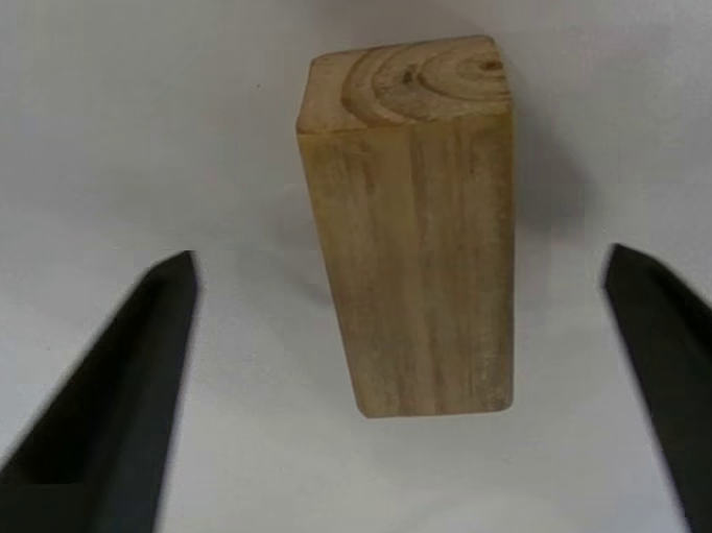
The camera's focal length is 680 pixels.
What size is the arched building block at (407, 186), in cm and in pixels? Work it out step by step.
Actual size ≈ 6.5 cm
Edges: (399, 44), (422, 415)
Size in pixels = sqrt((422 - 399)^2 + (415 - 44)^2) = 372 px
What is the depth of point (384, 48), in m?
0.11
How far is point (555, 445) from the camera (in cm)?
18.1
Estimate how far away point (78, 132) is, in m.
0.12
